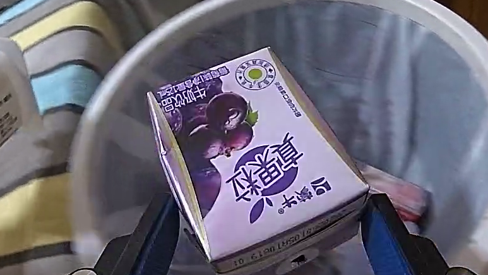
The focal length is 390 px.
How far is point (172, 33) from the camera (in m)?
0.258
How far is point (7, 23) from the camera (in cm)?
35.9
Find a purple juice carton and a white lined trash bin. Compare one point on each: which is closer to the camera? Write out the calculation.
Purple juice carton: at (267, 189), depth ~ 10.7 cm
White lined trash bin: at (407, 84), depth ~ 26.1 cm
Compare the depths: 10.7 < 26.1
Answer: purple juice carton
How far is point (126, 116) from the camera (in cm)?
23.3
